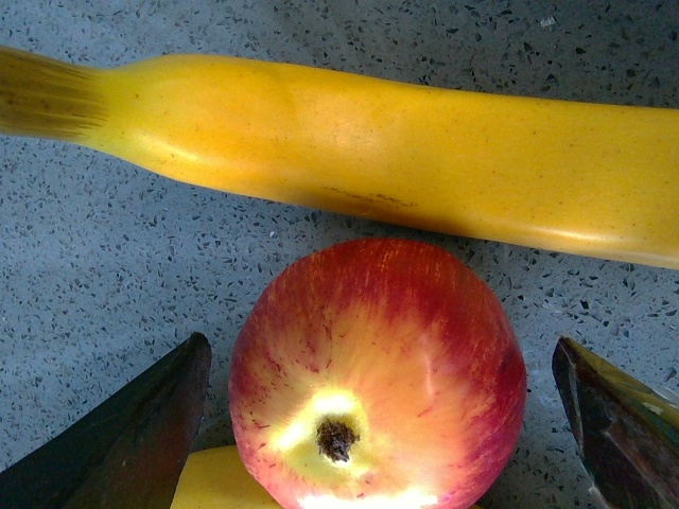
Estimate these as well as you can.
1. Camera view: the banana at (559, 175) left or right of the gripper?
Right
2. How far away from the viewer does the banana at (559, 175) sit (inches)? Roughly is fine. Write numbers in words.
Four inches
